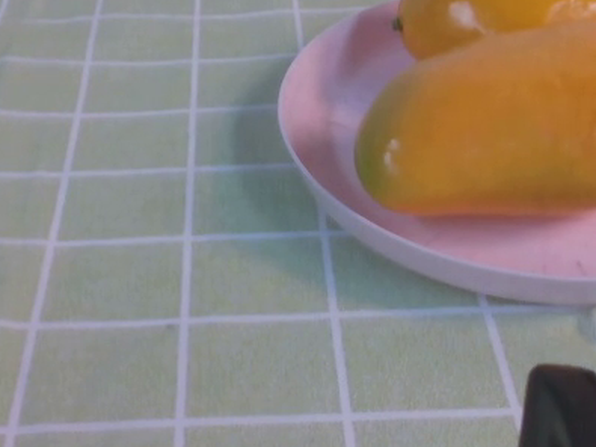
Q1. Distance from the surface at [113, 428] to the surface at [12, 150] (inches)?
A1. 5.7 inches.

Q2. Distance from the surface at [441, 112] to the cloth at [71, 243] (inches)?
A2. 5.2 inches.

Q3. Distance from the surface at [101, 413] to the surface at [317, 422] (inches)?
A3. 2.4 inches.

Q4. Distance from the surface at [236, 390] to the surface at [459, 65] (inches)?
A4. 4.9 inches.

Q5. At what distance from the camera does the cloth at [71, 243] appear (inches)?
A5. 12.3 inches.

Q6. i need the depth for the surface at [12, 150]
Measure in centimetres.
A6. 35.6 centimetres.

